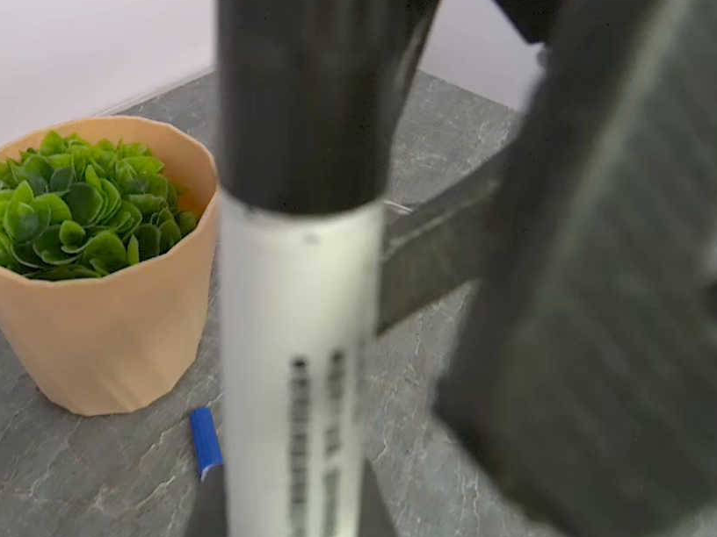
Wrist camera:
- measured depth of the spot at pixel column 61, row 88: 20.7 in.
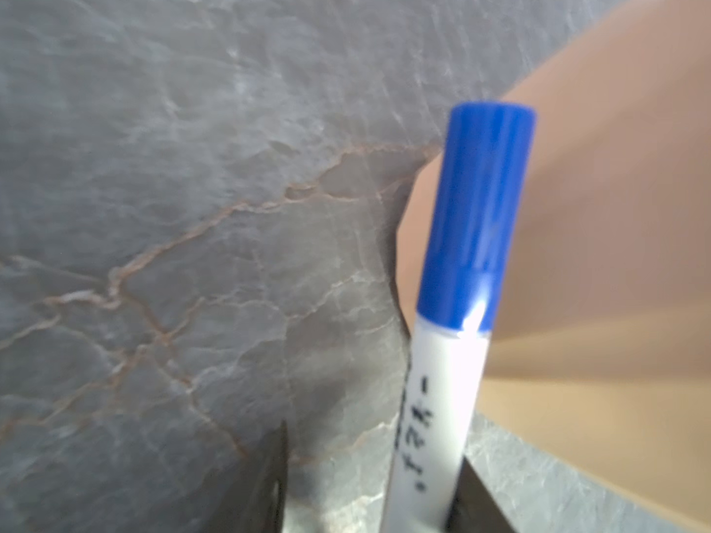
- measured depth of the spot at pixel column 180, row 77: 3.7 in.
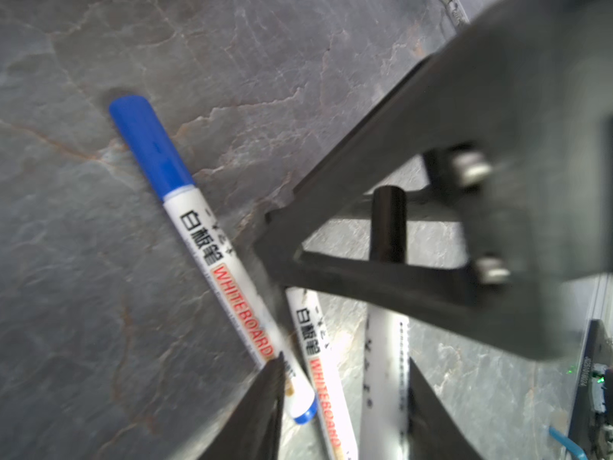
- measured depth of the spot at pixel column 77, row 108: 4.0 in.
